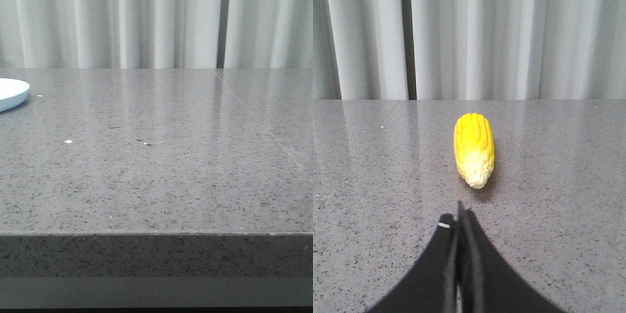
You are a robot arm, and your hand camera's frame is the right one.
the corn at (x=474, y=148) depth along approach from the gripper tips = 22.0 centimeters
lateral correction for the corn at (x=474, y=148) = right
